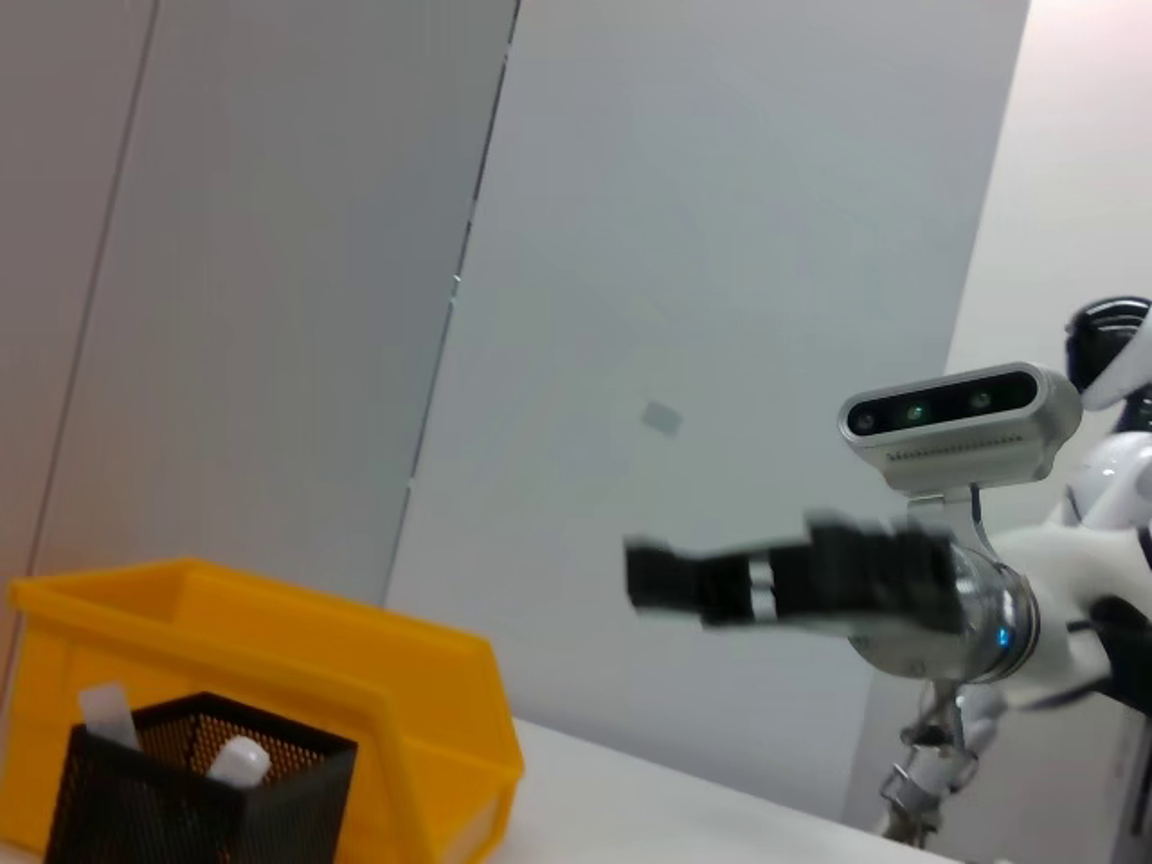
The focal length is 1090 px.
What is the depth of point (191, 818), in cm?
34.6
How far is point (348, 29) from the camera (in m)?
0.713
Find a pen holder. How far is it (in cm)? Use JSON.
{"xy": [141, 805], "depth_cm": 35.2}
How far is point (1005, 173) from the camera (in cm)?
252.2
